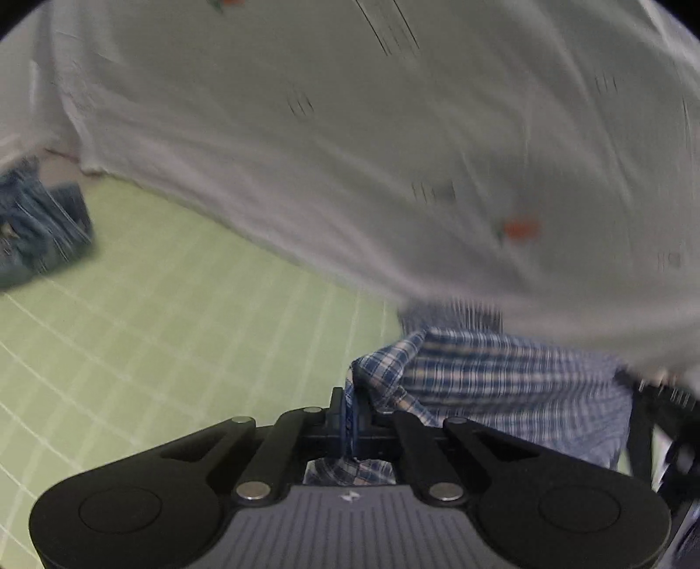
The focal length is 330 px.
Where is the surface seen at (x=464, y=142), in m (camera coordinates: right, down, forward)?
(0.135, -0.196, 0.321)

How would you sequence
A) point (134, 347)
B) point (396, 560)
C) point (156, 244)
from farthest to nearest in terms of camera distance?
point (156, 244), point (134, 347), point (396, 560)

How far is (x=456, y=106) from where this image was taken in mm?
293

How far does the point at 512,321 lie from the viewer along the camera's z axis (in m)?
0.486

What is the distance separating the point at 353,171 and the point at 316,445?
364 mm

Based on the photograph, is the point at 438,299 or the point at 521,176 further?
the point at 438,299

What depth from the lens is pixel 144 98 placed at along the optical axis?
335 mm

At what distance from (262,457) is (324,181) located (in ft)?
1.279

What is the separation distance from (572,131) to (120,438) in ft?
1.784

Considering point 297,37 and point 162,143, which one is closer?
point 297,37

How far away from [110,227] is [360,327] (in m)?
0.359

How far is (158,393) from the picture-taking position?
247 millimetres

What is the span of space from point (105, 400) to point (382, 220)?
0.382m

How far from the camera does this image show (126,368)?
0.245 m

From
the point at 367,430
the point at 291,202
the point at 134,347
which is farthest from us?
the point at 291,202

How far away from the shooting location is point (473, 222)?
1.286ft

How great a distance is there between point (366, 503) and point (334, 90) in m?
0.390

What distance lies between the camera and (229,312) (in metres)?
0.339

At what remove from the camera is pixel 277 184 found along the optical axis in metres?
0.418

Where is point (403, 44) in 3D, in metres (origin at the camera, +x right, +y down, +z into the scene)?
(0.059, -0.284, 0.256)

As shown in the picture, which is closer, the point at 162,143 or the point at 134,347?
the point at 134,347

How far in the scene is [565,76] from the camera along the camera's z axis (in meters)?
0.223

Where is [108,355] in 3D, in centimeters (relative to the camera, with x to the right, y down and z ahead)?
(-22.2, 4.0, 24.3)
